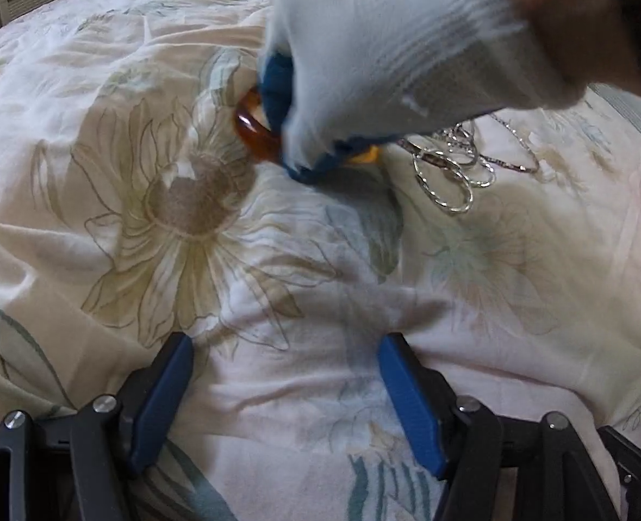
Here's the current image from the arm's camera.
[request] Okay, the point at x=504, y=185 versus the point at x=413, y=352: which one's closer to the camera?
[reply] The point at x=413, y=352
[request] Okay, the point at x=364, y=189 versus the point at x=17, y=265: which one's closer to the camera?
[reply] The point at x=17, y=265
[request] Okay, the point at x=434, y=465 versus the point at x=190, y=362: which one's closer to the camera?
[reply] The point at x=434, y=465
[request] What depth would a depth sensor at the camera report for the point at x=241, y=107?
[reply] About 15.5 cm
